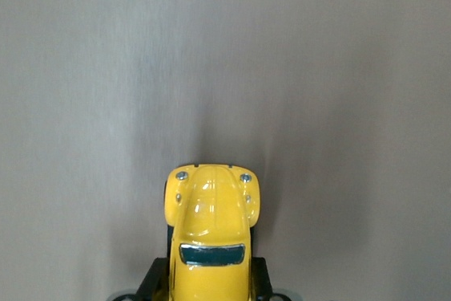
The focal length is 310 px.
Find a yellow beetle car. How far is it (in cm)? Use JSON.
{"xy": [212, 199], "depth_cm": 14.0}
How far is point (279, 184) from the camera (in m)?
0.163
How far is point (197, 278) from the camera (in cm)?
13.3
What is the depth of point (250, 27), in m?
0.152
